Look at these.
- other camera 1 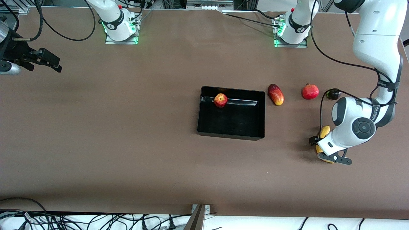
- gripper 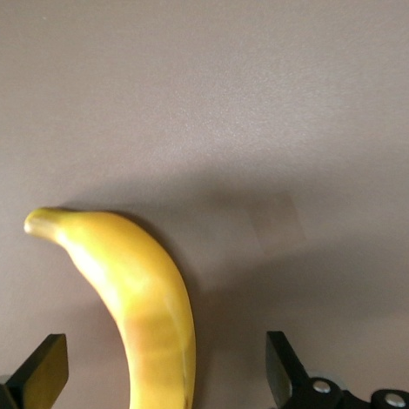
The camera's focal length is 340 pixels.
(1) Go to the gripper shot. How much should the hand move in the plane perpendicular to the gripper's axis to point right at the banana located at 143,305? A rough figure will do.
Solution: left 12 mm; up 18 mm
